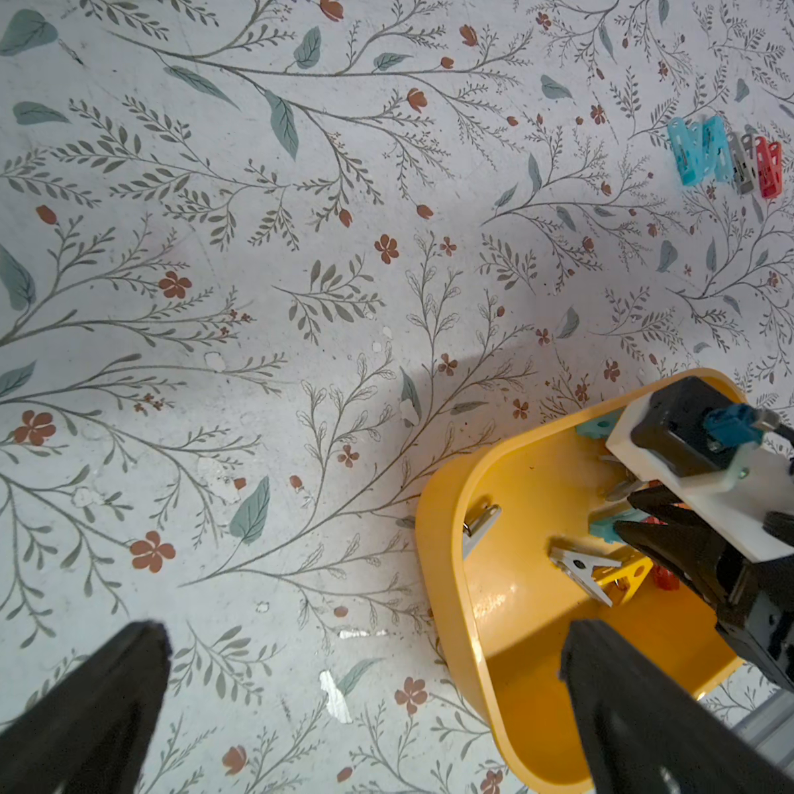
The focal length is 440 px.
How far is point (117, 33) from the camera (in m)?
0.237
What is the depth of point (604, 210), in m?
0.356
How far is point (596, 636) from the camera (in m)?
0.093
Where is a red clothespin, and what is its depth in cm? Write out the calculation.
Position in the image: (768, 149)
Endpoints: (769, 142), (769, 199)
Apparent span = 199 - 142 = 57 px
True span: about 5.7 cm
Depth = focal length * true span / apparent span = 440 * 5.7 / 57 = 44.0 cm
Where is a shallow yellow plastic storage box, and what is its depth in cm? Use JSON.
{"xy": [508, 602], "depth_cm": 28.3}
